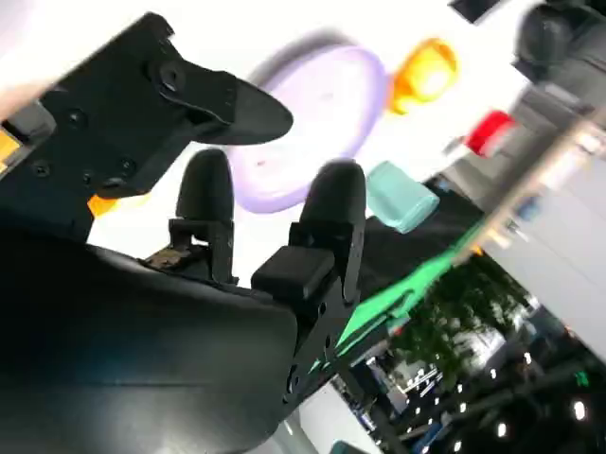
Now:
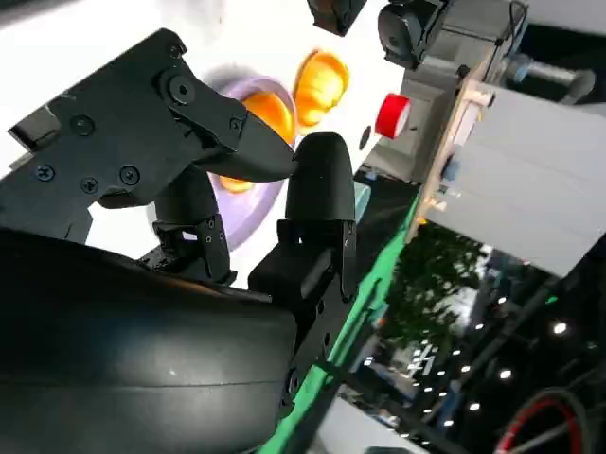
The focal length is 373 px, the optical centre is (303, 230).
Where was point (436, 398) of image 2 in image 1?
[423, 423]
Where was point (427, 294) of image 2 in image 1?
[453, 322]
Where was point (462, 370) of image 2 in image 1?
[460, 406]
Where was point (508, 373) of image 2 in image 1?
[505, 430]
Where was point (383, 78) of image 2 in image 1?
[497, 87]
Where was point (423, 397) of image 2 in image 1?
[411, 416]
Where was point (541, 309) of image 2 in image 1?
[567, 384]
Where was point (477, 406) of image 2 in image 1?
[459, 445]
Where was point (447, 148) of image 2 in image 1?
[532, 186]
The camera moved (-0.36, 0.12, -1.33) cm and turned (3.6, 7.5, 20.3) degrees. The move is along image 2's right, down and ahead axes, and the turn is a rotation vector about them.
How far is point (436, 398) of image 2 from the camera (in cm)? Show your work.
In image 1: (423, 423)
Lens distortion: small
Without the rotation = (423, 423) rotated by (-3.6, -7.5, -20.3) degrees = (437, 399)
Parallax in x = 437 - 436 = 1 px, too small to triangulate
Depth by eye ≈ 466.6 cm
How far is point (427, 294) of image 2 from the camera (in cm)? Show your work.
In image 1: (453, 322)
Lens distortion: small
Without the rotation = (453, 322) rotated by (-3.6, -7.5, -20.3) degrees = (427, 294)
Parallax in x = 427 - 427 = 0 px, too small to triangulate
Depth by eye ≈ 395.8 cm
